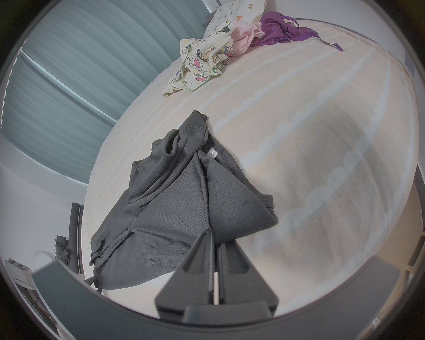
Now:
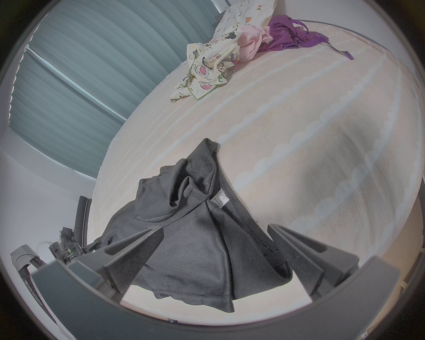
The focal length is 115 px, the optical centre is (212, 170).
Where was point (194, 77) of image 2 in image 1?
[188, 70]
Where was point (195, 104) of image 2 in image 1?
[190, 95]
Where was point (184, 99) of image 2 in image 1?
[178, 93]
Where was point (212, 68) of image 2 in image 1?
[206, 59]
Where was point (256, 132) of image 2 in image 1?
[256, 113]
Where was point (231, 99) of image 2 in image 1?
[227, 87]
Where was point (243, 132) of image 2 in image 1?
[243, 115]
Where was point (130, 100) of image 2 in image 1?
[120, 101]
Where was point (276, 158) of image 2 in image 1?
[281, 135]
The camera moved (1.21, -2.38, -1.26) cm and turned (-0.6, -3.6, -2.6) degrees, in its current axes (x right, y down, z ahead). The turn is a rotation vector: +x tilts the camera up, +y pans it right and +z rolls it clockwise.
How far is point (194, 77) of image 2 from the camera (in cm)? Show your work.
Same point in image 1: (188, 70)
Lens distortion: too large to triangulate
Depth ≈ 29.0 cm
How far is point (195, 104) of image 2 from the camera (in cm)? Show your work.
Same point in image 1: (190, 95)
Lens distortion: too large to triangulate
Depth ≈ 27.2 cm
